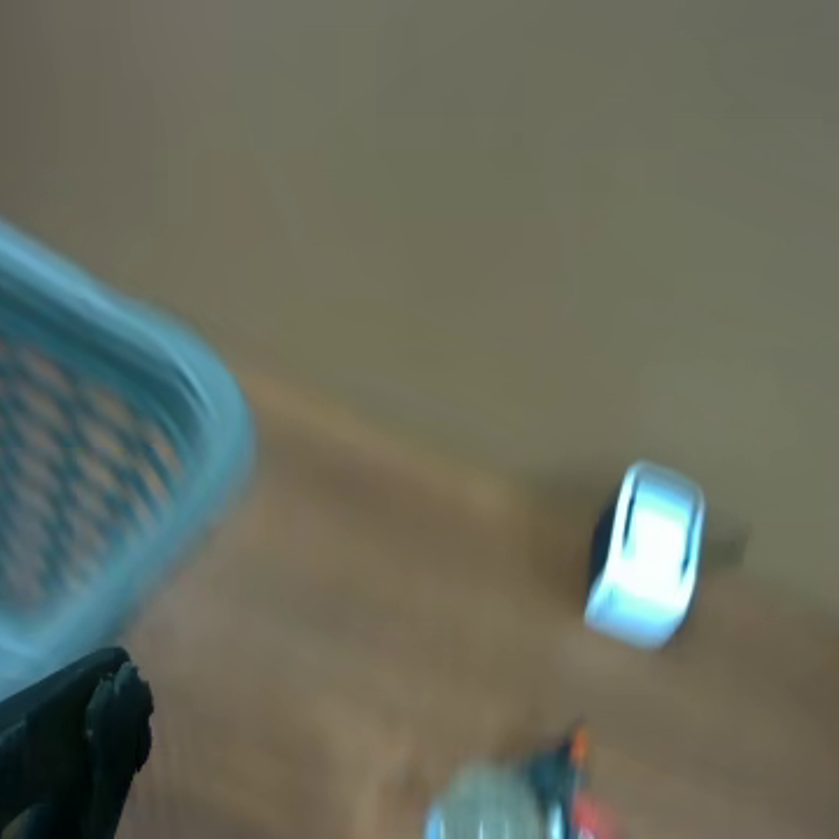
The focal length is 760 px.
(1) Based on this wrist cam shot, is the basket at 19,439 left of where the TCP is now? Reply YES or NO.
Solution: YES
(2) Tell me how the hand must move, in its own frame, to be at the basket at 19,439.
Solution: 256 mm left, then 103 mm down, then 266 mm forward
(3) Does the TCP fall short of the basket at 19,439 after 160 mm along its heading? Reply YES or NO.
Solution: YES
